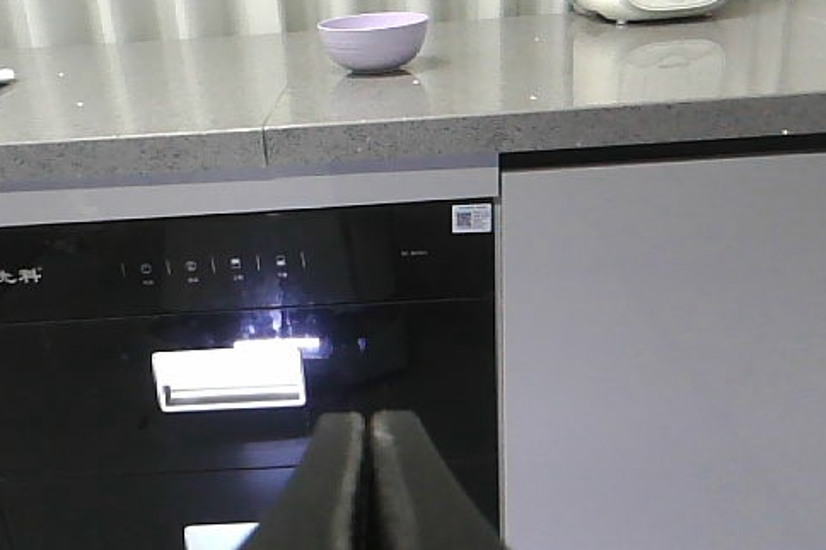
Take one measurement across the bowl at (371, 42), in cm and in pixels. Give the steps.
Real size ≈ 11.5 cm
Opposite edges: (323, 42), (422, 42)
Size in the image = 422 - 323 = 99 px
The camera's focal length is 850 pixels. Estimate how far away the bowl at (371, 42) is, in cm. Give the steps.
Distance = focal length * real size / size in the image = 850 * 11.5 / 99 = 98.7 cm
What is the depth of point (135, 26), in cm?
142.6
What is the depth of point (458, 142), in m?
0.80
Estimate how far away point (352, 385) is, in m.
0.93
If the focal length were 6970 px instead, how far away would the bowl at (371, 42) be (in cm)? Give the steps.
Distance = focal length * real size / size in the image = 6970 * 11.5 / 99 = 809.6 cm
